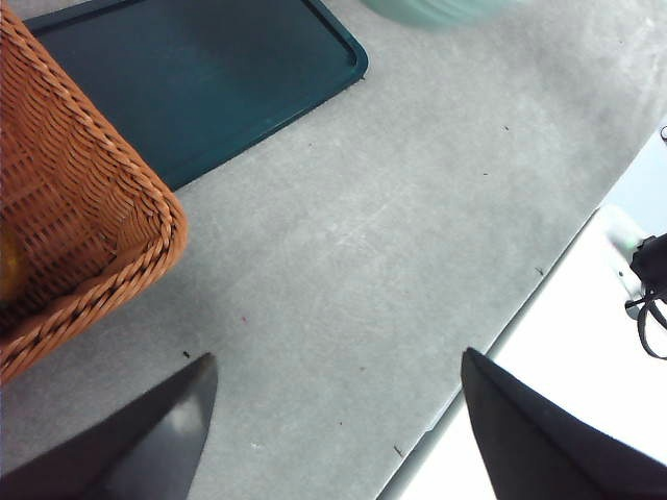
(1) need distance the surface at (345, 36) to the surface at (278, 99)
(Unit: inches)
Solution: They're about 4.3 inches apart.
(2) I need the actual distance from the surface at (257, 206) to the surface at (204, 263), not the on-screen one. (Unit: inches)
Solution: Somewhere around 2.4 inches.
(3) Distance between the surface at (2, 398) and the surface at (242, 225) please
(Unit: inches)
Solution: The distance is about 6.9 inches.
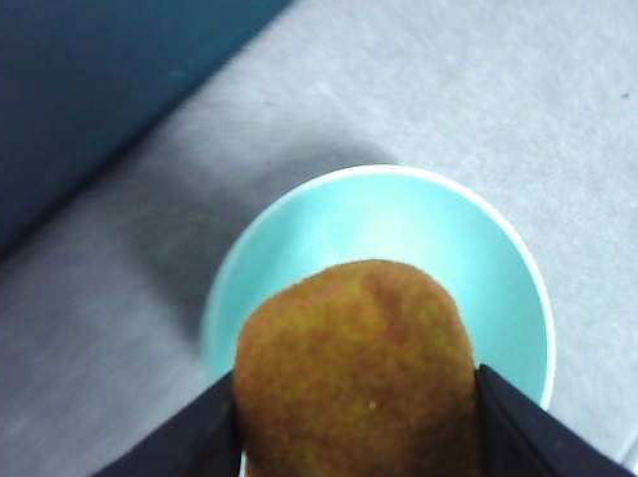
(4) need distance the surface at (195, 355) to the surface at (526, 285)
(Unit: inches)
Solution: They're about 5.2 inches apart.
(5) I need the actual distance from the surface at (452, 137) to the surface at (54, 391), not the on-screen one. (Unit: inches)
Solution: Somewhere around 7.8 inches.
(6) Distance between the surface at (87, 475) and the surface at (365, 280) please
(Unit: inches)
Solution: The distance is about 6.5 inches.
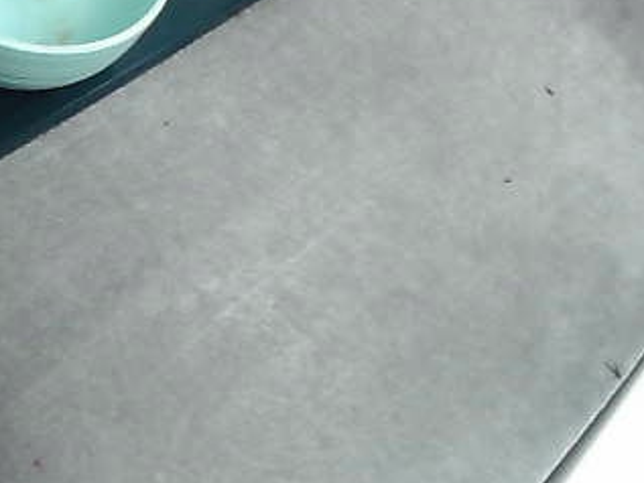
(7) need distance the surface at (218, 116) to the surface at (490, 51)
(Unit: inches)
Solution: They're about 7.0 inches apart.
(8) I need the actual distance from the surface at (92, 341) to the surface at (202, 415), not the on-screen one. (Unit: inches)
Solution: Somewhere around 2.0 inches.
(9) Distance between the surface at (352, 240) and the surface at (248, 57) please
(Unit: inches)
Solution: The distance is about 4.0 inches.
